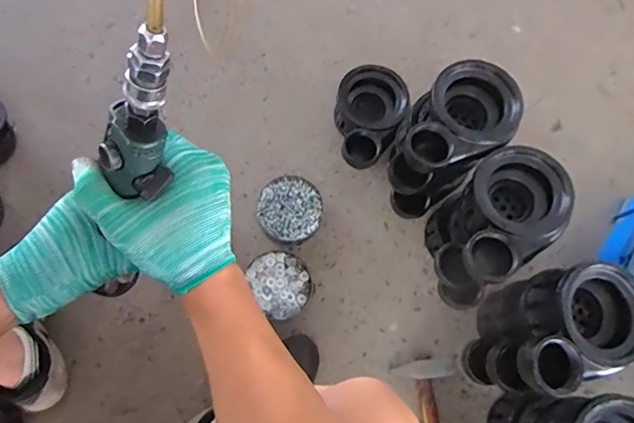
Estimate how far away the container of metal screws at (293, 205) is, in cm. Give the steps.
Endpoints: (288, 174), (288, 245)
Real size ≈ 14.4 cm
Size in pixels = 245 - 174 = 71 px
Focal length ≈ 470 px
Distance = focal length × real size / size in pixels = 470 × 14.4 / 71 = 95.3 cm
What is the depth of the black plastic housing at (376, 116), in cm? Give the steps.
Endpoints: (369, 64), (369, 167)
Real size ≈ 21.4 cm
Size in pixels = 167 - 64 = 103 px
Distance = focal length × real size / size in pixels = 470 × 21.4 / 103 = 97.7 cm
